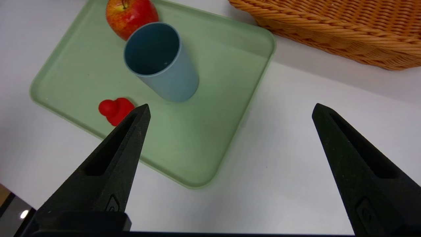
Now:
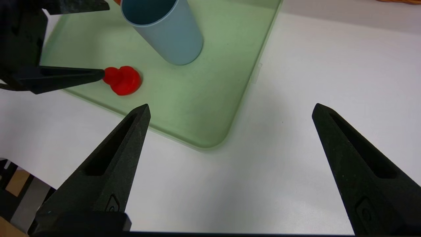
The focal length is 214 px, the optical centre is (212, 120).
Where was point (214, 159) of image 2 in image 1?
[203, 198]
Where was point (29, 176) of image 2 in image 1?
[9, 196]
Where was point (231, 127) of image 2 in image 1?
[220, 167]
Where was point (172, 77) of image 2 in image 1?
[167, 112]
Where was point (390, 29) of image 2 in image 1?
[368, 87]
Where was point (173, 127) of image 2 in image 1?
[165, 162]
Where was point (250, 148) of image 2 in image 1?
[238, 189]
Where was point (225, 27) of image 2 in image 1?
[220, 69]
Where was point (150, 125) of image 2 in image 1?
[143, 158]
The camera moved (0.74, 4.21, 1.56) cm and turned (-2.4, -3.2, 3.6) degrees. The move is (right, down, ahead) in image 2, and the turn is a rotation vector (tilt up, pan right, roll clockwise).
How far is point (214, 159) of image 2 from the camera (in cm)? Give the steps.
Same point in image 1: (203, 198)
Lens distortion: small
With the camera's turn undone = (203, 198) rotated by (2.4, 3.2, -3.6) degrees = (220, 188)
Parallax in y = 188 - 159 = 29 px
Pixels from centre = 188 - 120 = 68 px
Depth = (focal length × move down - pixels from centre × move ahead) / parallax = (214 × 4.21 - 68 × 1.56) / 29 = (900.94 - 106.08) / 29 = 794.86 / 29 = 27.4 cm
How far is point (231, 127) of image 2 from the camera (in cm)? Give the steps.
Same point in image 1: (220, 167)
Lens distortion: small
With the camera's turn undone = (220, 167) rotated by (2.4, 3.2, -3.6) degrees = (235, 157)
Parallax in y = 157 - 127 = 30 px
Pixels from centre = 157 - 120 = 37 px
Depth = (focal length × move down - pixels from centre × move ahead) / parallax = (214 × 4.21 - 37 × 1.56) / 30 = (900.94 - 57.72) / 30 = 843.22 / 30 = 28.1 cm
